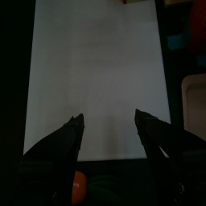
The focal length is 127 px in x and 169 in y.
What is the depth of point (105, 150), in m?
0.215
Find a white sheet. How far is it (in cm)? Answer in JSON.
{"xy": [97, 65], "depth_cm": 24.7}
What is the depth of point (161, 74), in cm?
23.1
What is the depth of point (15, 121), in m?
0.243
